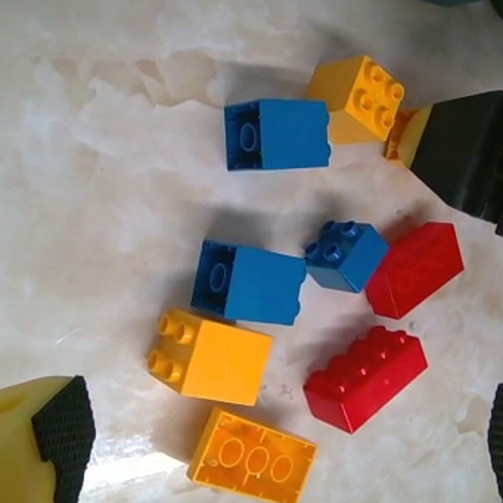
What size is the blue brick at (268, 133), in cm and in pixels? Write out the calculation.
Real size ≈ 4.8 cm
Endpoints: (226, 135), (327, 132)
Size in the image = √((327 - 226)² + (135 - 132)²) = 101 px
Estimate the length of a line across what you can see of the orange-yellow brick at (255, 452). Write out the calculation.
Real size ≈ 3.2 cm
Endpoints: (241, 493), (265, 426)
Size in the image = √((265 - 241)² + (493 - 426)²) = 71 px
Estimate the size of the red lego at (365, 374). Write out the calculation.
Real size ≈ 6.8 cm
Endpoints: (318, 416), (411, 335)
Size in the image = √((411 - 318)² + (416 - 335)²) = 123 px
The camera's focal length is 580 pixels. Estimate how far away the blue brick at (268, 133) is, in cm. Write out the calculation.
Distance = focal length · real size / size in the image = 580 · 4.8 / 101 = 27.6 cm
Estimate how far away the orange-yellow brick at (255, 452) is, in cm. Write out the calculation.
Distance = focal length · real size / size in the image = 580 · 3.2 / 71 = 26.1 cm
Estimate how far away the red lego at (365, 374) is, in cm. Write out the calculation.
Distance = focal length · real size / size in the image = 580 · 6.8 / 123 = 32.1 cm
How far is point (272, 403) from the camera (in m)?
0.30
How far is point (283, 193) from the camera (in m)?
0.30
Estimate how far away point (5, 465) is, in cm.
6.8
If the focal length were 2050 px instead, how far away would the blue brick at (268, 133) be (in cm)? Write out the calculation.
Distance = focal length · real size / size in the image = 2050 · 4.8 / 101 = 97.4 cm
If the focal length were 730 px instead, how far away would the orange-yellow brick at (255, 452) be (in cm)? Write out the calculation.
Distance = focal length · real size / size in the image = 730 · 3.2 / 71 = 32.9 cm
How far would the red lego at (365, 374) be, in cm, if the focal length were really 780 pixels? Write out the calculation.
Distance = focal length · real size / size in the image = 780 · 6.8 / 123 = 43.1 cm
